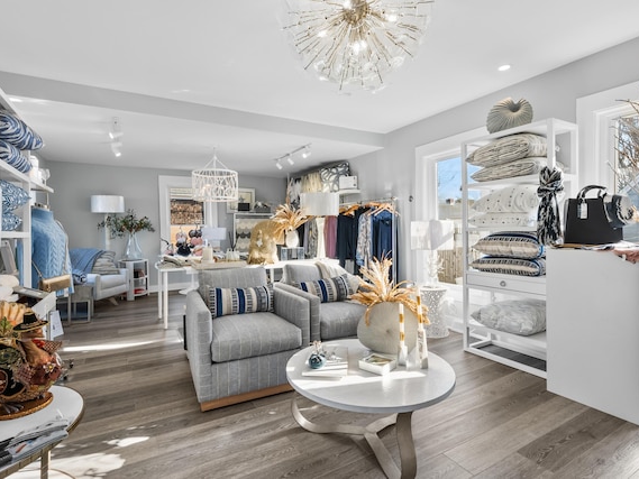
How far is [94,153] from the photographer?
5237 mm

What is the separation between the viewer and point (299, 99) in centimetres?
364

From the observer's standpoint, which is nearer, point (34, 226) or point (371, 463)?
point (371, 463)

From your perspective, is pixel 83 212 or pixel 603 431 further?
pixel 83 212

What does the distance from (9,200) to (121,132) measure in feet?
7.78

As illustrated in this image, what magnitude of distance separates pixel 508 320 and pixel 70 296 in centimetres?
489

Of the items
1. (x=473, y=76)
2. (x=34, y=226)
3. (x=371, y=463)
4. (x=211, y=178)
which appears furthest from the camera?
(x=211, y=178)

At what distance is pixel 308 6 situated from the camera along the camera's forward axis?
1748mm

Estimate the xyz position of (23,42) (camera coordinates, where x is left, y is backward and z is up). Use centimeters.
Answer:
(205, -246, 137)

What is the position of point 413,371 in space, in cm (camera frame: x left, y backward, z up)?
(-47, -180, -66)

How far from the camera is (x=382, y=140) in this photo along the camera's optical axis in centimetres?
499

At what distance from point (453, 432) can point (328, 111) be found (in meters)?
3.26

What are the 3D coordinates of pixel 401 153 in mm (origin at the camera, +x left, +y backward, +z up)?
(-1069, -4758, 1131)

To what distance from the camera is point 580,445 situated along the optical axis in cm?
192

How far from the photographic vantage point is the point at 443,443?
193 centimetres

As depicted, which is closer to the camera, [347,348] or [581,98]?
[347,348]

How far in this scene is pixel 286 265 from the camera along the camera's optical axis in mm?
3515

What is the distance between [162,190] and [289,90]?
412cm

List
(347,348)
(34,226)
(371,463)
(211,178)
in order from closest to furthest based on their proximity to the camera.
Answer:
(371,463) < (347,348) < (34,226) < (211,178)

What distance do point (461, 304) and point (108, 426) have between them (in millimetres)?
3545

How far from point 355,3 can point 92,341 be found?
3.84 meters

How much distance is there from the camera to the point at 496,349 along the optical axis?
11.2ft

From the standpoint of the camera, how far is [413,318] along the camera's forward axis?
77.1 inches
